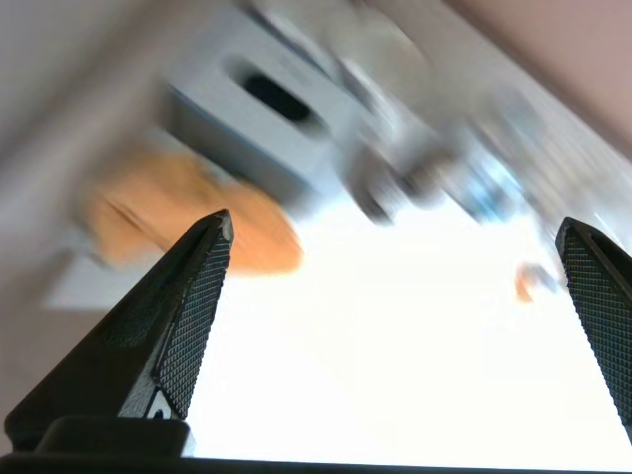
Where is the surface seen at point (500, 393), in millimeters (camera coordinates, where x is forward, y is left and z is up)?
(496, -224, -190)

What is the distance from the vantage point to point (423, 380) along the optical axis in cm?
47.1

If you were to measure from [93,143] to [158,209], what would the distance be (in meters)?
0.071

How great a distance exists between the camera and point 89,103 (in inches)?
12.61

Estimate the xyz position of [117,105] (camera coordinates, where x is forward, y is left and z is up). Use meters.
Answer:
(0.356, 0.156, 0.105)

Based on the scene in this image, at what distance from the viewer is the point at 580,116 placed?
16.87 inches

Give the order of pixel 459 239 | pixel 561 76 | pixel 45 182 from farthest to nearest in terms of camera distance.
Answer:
1. pixel 459 239
2. pixel 561 76
3. pixel 45 182

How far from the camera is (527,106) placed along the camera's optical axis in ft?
1.464

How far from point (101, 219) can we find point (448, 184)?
0.375m

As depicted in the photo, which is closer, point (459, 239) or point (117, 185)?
point (117, 185)

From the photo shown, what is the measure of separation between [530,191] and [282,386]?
0.385 metres

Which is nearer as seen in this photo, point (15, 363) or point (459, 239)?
point (15, 363)

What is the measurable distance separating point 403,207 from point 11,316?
39.9 cm

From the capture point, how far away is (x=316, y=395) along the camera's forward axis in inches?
17.07

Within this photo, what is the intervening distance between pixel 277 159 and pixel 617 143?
0.369 metres

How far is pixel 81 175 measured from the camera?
375 mm

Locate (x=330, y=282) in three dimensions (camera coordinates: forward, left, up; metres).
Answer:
(0.466, -0.018, -0.049)

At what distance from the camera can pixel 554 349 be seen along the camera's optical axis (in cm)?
53.3

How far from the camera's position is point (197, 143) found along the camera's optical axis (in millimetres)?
415

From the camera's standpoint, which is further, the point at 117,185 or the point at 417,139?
the point at 417,139

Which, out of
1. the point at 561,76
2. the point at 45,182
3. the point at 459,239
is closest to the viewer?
the point at 45,182

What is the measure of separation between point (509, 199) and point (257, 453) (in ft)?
1.352

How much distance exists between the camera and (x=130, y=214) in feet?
1.172
